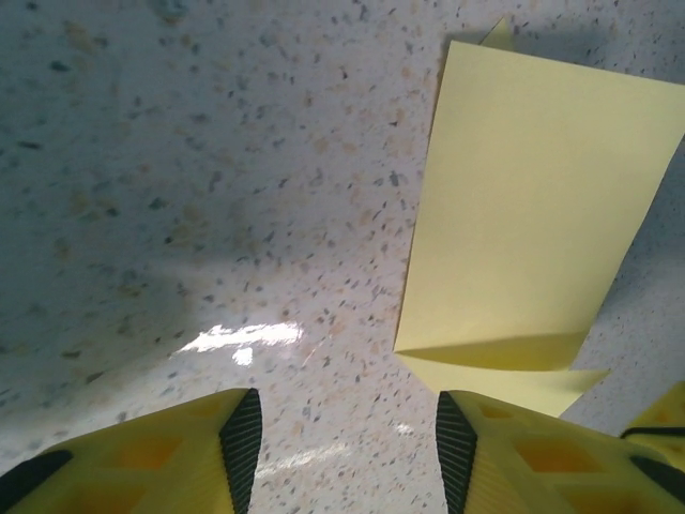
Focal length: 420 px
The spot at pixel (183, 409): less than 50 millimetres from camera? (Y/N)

N

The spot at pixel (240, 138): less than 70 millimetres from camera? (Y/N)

N

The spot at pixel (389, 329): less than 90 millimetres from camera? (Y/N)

N

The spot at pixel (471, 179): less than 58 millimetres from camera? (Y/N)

N

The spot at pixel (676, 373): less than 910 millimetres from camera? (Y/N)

Y

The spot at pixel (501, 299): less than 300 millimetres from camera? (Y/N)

Y

